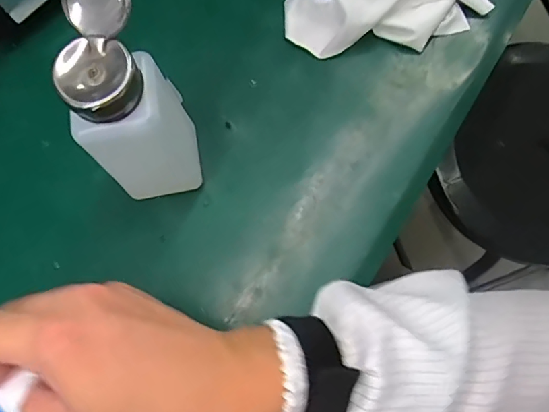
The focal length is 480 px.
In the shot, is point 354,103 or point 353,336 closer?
point 353,336

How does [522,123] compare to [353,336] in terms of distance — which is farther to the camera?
[522,123]

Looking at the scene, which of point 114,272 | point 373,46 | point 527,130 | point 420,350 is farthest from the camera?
point 527,130

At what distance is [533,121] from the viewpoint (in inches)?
24.19

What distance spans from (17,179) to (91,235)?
3.01 inches

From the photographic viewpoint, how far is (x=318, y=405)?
0.22 metres

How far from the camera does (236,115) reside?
1.193ft

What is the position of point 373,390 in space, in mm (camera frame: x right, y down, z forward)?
(47, 87, 223)

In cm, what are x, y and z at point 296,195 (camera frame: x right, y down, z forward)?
(1.6, -0.7, 35.0)

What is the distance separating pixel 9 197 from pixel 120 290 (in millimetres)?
183

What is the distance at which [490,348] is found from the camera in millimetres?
239

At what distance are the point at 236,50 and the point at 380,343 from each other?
25.3 cm

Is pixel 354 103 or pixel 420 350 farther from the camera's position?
pixel 354 103

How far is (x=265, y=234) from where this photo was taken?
0.34 metres

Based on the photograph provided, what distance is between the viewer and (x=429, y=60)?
364 millimetres

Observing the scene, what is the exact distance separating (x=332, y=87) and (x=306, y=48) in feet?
0.12

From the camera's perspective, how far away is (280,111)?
364 mm

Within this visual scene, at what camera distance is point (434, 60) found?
363mm

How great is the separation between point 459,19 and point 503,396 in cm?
27.1

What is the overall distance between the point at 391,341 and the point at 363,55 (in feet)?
0.75

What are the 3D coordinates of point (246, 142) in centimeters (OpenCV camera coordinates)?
(-2.1, -4.7, 36.0)

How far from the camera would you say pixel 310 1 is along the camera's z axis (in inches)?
14.67

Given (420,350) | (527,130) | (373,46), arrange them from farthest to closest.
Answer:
(527,130), (373,46), (420,350)
